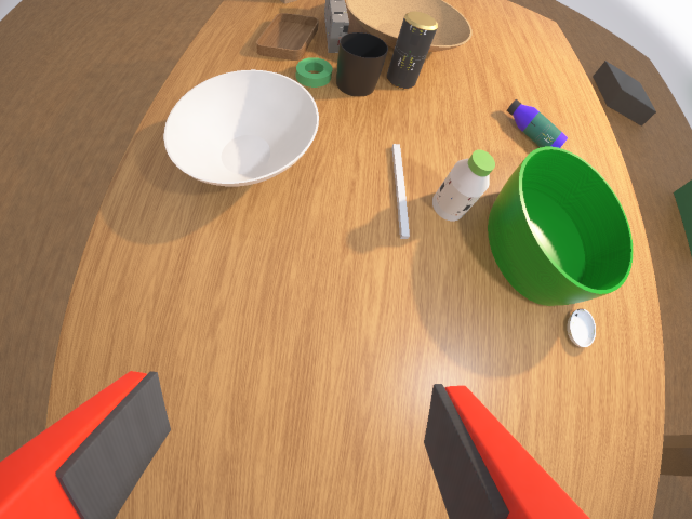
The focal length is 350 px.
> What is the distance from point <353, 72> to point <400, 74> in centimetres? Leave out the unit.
9.1
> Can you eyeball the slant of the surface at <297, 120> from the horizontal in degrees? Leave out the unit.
50
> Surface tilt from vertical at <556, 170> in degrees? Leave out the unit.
5
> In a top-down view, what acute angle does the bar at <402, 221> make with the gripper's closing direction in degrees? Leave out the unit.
89
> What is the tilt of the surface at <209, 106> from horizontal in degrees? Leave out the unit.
51
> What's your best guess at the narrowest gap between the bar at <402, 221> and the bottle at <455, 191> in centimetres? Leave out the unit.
4.1
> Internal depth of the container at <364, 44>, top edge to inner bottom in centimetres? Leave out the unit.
7.9
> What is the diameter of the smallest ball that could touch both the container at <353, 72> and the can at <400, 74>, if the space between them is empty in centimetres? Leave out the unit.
2.2
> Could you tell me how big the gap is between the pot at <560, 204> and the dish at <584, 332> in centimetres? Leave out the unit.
1.4
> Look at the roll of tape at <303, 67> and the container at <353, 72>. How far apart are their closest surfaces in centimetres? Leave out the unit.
0.8
